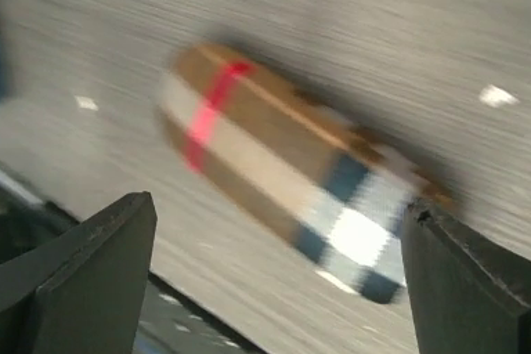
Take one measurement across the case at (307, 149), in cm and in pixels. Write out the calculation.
Real size ≈ 6.0 cm
Endpoints: (255, 218), (339, 110)
Size in pixels = sqrt((339 - 255)^2 + (218 - 110)^2) = 137 px
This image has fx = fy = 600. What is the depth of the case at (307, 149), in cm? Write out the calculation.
Distance = focal length * real size / size in pixels = 600 * 6.0 / 137 = 26.3 cm
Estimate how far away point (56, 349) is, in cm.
8.8
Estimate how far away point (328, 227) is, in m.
0.24
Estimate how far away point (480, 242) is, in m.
0.11
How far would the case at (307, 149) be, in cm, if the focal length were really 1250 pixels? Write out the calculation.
Distance = focal length * real size / size in pixels = 1250 * 6.0 / 137 = 54.7 cm
